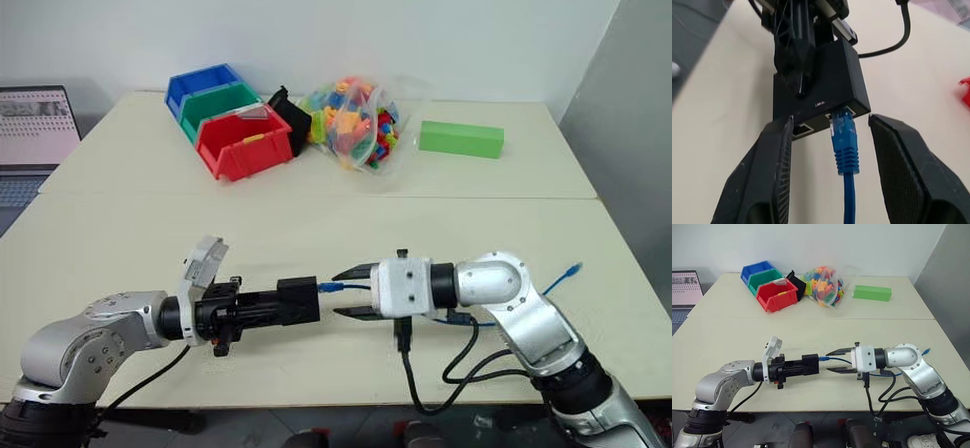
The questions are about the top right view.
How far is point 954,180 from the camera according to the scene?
0.065m

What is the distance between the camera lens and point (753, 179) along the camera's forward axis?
0.209 ft

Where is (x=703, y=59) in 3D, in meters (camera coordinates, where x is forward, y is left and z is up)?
(0.271, 0.131, 0.058)

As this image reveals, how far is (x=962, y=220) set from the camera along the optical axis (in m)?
0.058

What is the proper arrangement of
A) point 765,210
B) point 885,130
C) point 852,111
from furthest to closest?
point 852,111 > point 885,130 > point 765,210

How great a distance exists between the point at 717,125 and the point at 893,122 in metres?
0.186

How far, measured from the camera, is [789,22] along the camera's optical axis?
0.157m

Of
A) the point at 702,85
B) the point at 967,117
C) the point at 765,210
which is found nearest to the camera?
the point at 765,210

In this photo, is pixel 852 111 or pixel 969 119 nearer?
pixel 852 111

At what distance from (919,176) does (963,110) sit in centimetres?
47.4

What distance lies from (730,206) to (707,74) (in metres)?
0.232

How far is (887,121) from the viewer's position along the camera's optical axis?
8.8 centimetres

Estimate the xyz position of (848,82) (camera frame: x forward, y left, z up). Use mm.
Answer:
(141, -15, 16)

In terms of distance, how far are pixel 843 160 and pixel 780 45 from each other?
81 millimetres

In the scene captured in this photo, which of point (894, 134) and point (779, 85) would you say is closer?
point (894, 134)

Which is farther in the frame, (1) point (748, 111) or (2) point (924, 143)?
(1) point (748, 111)

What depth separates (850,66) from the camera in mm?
147

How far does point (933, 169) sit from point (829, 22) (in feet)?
0.503

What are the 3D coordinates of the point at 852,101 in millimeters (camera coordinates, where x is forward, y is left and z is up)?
(137, -16, 6)

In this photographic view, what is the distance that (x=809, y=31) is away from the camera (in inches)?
6.14

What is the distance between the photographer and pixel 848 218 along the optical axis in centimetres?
11.0

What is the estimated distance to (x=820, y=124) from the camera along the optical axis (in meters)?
0.151

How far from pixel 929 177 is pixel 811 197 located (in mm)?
167
